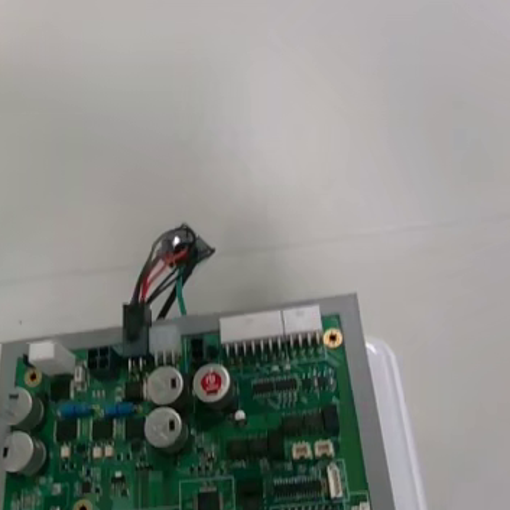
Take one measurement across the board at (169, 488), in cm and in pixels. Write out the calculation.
True size: about 16.9 cm
Edges: (5, 500), (364, 474)
Size in the image = sqrt((364 - 5)^2 + (500 - 474)^2) = 360 px
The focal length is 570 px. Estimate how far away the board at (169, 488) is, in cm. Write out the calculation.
Depth = focal length * true size / size in the image = 570 * 16.9 / 360 = 26.8 cm
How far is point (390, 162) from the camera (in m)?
0.497
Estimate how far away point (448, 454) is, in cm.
38.0
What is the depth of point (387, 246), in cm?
46.1
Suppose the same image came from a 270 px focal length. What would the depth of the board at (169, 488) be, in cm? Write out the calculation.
Depth = focal length * true size / size in the image = 270 * 16.9 / 360 = 12.7 cm
